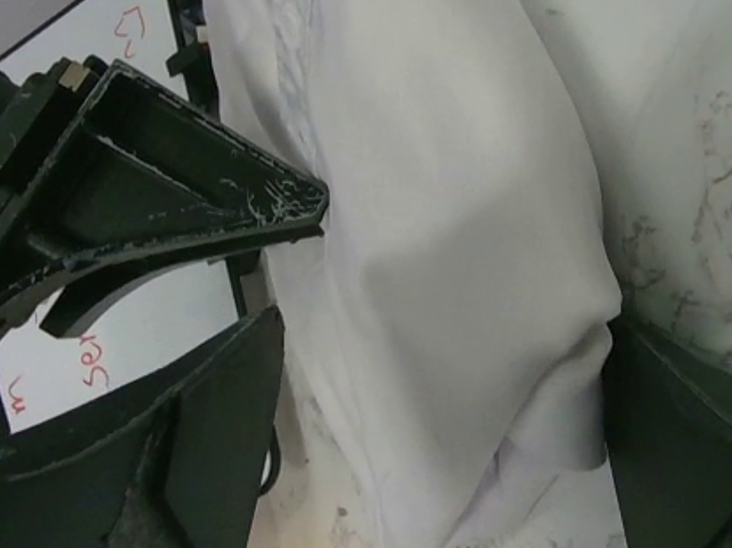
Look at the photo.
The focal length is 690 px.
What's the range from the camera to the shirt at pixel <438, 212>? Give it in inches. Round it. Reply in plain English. Along the camera's viewing axis, the shirt at pixel <438, 212> is 6 in out.
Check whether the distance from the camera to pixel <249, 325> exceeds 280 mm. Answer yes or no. No.
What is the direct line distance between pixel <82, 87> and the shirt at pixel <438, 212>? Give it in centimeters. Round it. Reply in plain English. A string stretched from pixel <82, 87> to the shirt at pixel <438, 212> would measure 15 cm.
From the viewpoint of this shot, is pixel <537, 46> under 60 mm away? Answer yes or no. No.
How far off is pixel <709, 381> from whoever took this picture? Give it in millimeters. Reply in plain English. The depth of pixel <709, 381> is 92 mm.
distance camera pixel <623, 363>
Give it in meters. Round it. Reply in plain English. The depth of pixel <623, 363> is 0.12 m.
